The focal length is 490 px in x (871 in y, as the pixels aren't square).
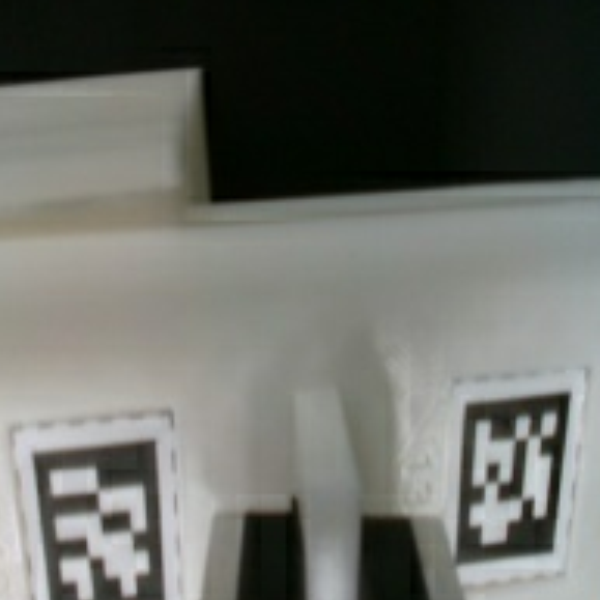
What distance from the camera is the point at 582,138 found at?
0.460 ft

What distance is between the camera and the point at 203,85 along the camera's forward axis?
0.413 ft

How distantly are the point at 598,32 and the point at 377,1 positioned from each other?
0.202 ft

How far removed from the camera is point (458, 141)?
0.137 m

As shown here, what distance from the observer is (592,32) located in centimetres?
13.5

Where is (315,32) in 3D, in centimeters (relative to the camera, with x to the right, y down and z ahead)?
(0.4, -3.9, 12.7)

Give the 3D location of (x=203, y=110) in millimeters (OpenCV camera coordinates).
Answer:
(-25, -28, 127)

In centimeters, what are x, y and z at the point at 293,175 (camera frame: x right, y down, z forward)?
(-0.2, -1.9, 13.3)

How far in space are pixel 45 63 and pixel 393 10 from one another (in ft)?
0.289

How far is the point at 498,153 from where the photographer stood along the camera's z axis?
13.8 centimetres

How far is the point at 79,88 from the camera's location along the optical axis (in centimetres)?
12.1

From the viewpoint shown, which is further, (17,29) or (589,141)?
(589,141)

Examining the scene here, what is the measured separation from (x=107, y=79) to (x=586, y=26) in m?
0.127

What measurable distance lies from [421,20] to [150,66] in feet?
0.230

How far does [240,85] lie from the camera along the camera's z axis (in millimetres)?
127

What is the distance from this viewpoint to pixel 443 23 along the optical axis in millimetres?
130

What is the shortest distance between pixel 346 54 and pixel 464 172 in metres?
0.039

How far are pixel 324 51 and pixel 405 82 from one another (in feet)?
0.074

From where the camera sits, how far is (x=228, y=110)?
0.128 metres
